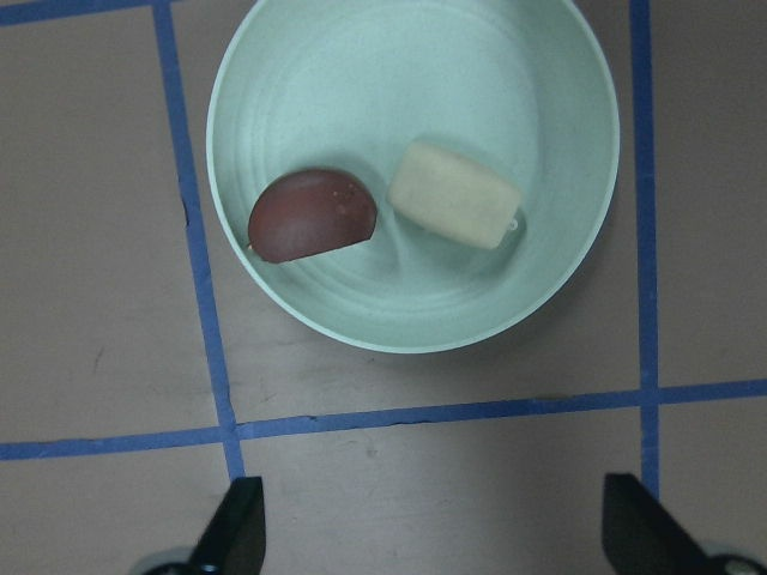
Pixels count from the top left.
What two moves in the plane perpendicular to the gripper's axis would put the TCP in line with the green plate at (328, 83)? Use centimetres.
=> left 4.2, up 14.9
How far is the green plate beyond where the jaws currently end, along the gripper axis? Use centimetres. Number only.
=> 13.9
